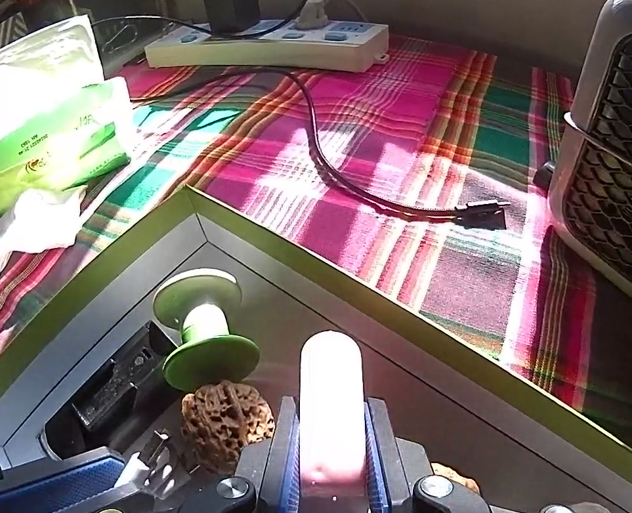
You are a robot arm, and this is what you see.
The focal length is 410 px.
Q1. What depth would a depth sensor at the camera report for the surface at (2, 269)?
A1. Approximately 20.3 centimeters

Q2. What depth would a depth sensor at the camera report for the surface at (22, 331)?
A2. Approximately 12.4 centimeters

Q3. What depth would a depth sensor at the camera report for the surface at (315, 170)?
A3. Approximately 22.1 centimeters

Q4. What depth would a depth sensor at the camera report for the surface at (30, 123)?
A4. Approximately 23.5 centimeters

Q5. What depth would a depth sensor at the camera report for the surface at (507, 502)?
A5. Approximately 10.2 centimeters

